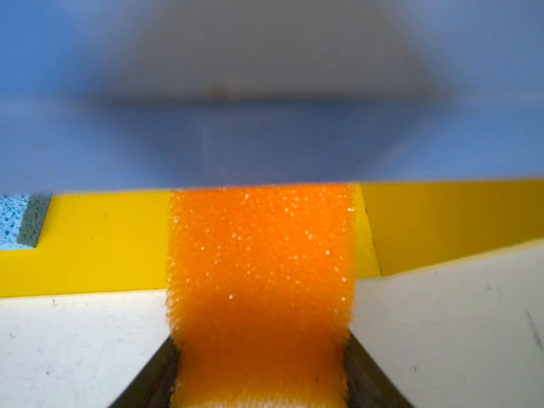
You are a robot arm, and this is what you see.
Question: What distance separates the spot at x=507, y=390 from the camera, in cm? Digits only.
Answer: 14.0

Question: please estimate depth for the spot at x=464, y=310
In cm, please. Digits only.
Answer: 15.4

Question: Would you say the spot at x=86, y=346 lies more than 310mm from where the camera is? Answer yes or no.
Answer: No.

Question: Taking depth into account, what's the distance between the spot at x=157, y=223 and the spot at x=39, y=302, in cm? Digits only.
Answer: 8.2

